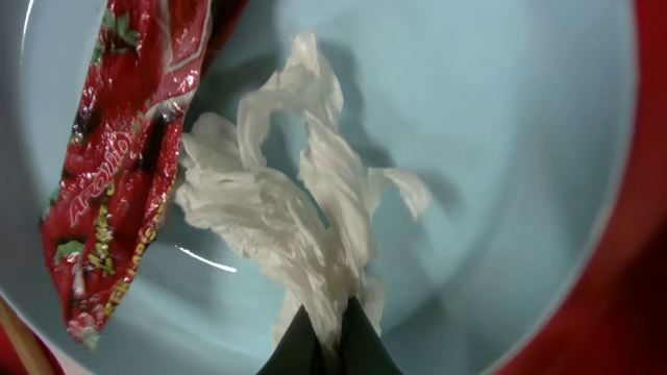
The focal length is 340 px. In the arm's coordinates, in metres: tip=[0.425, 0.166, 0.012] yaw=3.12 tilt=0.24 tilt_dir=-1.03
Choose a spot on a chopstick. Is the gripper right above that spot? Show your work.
Chopstick: pixel (19, 333)
Going straight down, the gripper lands at: (336, 282)
Error right in the image: about -0.129 m
Error up in the image: about -0.035 m
Image right, in the arm's axes = (cos(yaw), sin(yaw)) = (cos(3.12), sin(3.12)) = (-1.000, 0.022)
Image up, in the arm's axes = (-sin(yaw), cos(yaw)) = (-0.022, -1.000)
Move = error right * image right + error up * image up = -0.129 * (-1.000, 0.022) + (-0.035) * (-0.022, -1.000) = (0.130, 0.032) m
Target = tip + move = (0.425, 0.166) + (0.130, 0.032) = (0.555, 0.198) m
Length of the move = sqrt(0.130^2 + 0.032^2) = 0.134 m
Lined up (within 0.02 m)? 0.134 >= 0.02, so no
